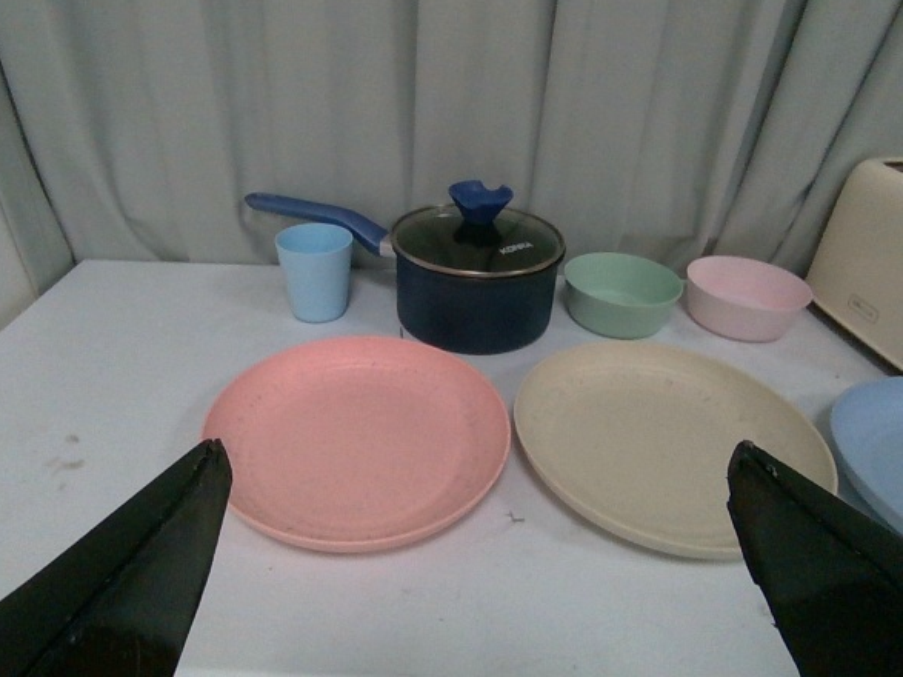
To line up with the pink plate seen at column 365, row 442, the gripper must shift left.
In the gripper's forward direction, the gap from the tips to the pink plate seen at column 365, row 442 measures 28.3 cm.
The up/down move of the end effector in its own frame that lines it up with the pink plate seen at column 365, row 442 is 25.0 cm down.
